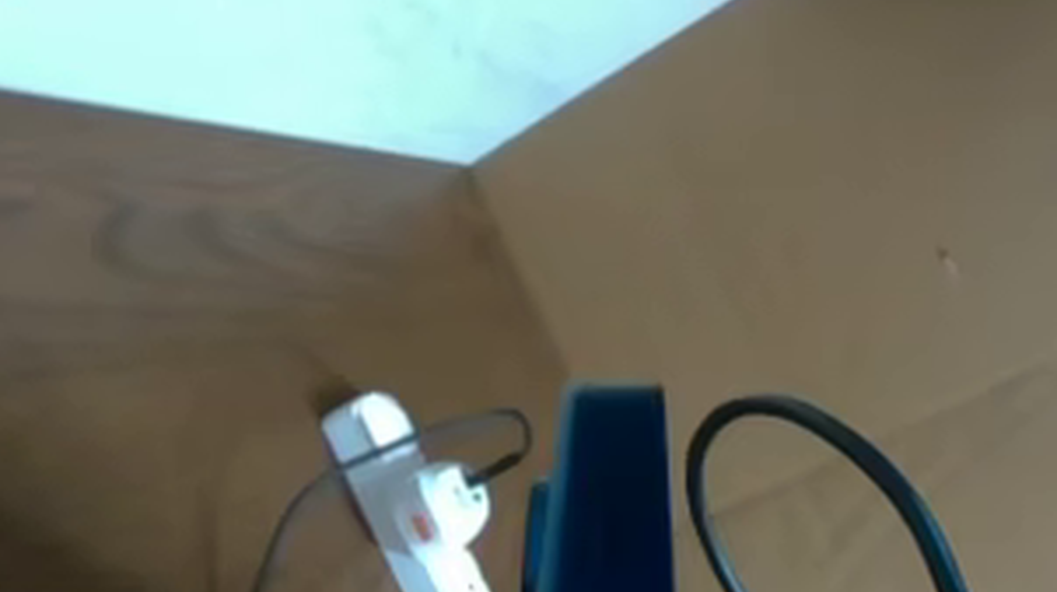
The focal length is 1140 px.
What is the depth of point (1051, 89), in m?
0.927
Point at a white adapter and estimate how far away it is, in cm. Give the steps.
Pixel: (421, 506)
Edge pixels: (383, 550), (485, 497)
Apparent span = sqrt((485 - 383)^2 + (550 - 497)^2) = 115 px
Actual span ≈ 6.8 cm
Distance from the camera = focal length * actual span / apparent span = 1140 * 6.8 / 115 = 67.4 cm
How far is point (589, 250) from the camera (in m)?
1.090
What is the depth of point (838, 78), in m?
0.992
